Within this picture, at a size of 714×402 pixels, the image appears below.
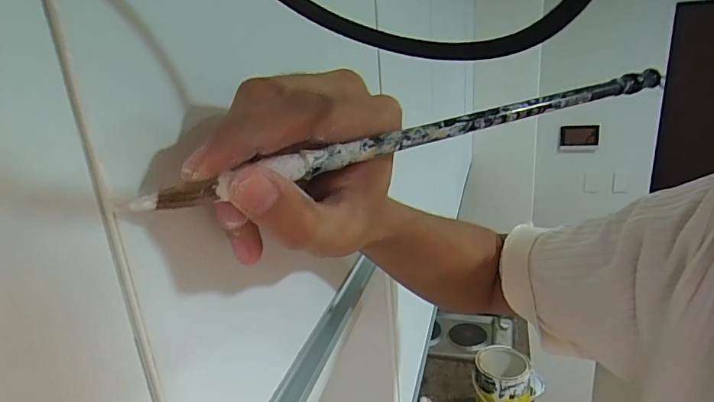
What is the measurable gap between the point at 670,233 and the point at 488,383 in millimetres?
1198

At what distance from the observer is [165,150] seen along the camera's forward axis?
0.530 feet

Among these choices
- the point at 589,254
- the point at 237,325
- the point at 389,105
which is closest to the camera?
the point at 389,105

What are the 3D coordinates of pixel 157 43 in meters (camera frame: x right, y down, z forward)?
(-0.069, -0.054, 0.155)

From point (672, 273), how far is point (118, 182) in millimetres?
303

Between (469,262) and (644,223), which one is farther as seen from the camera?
(469,262)

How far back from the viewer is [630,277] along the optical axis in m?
0.300

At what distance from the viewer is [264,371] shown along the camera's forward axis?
0.249m

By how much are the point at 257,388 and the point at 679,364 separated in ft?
0.829

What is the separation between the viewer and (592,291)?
1.053 feet

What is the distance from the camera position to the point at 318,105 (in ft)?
0.521

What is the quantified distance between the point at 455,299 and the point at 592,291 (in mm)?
109

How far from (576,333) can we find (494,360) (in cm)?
112.5

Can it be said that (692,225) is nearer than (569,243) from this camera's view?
Yes

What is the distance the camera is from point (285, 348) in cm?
26.9

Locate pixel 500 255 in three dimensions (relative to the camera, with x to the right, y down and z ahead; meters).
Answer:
(0.125, 0.048, 0.394)

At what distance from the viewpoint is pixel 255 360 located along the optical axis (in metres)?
0.247

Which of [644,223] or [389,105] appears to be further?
[644,223]

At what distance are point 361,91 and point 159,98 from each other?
0.263ft

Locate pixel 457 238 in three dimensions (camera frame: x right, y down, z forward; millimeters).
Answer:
(79, 29, 356)

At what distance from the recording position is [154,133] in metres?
0.158

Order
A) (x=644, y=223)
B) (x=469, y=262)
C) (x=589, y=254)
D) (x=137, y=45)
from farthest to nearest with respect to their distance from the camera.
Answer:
(x=469, y=262) → (x=589, y=254) → (x=644, y=223) → (x=137, y=45)

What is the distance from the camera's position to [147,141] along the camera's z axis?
155 mm
